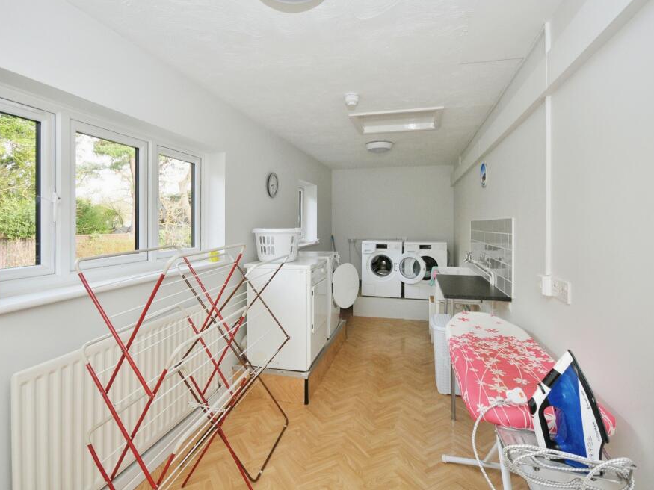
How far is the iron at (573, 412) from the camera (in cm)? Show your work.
Edge pixels: (564, 351), (599, 460)
Real span across the view: about 31.8 cm
Apparent span = sqrt((599 - 564)^2 + (460 - 351)^2) = 114 px
Focal length: about 320 px
Depth = focal length * real span / apparent span = 320 * 31.8 / 114 = 89.3 cm
